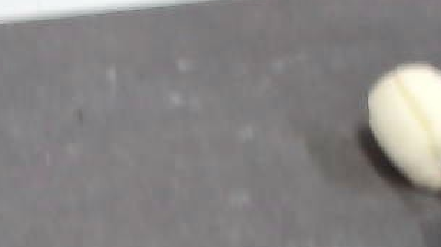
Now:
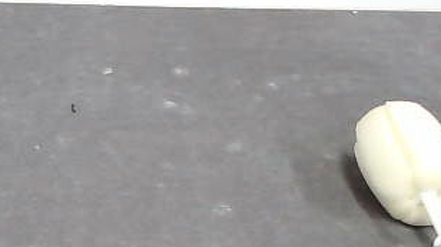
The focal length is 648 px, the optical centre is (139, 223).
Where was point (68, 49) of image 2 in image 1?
[70, 57]
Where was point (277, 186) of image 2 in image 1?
[293, 168]
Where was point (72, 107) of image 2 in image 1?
[79, 115]
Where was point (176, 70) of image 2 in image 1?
[180, 64]
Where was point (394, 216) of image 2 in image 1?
[417, 184]
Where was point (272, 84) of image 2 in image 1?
[279, 66]
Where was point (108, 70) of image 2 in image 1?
[112, 74]
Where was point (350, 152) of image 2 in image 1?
[365, 124]
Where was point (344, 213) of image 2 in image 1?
[365, 187]
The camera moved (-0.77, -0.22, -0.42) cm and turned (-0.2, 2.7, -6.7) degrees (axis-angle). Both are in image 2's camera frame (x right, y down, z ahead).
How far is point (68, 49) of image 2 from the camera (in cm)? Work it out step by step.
Match in image 1: (70, 57)
Lens distortion: small
With the camera's turn undone = (70, 57) rotated by (0.2, -2.7, 6.7) degrees = (59, 45)
Disparity in x = 59 − 68 = -9 px, too small to triangulate
Estimated depth ≈ 59.8 cm
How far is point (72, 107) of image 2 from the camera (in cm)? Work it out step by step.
Match in image 1: (79, 115)
Lens distortion: small
With the camera's turn undone = (79, 115) rotated by (0.2, -2.7, 6.7) degrees = (61, 104)
Disparity in x = 61 − 72 = -11 px
Pixels from centre = 61 − 139 = -78 px
Depth = (focal length × move right − pixels from centre × move ahead) / disparity = (648 × (-0.77) − (-78) × (-0.42)) / (-11) = (-498.96 − 32.76) / (-11) = -531.72 / (-11) = 48.3 cm
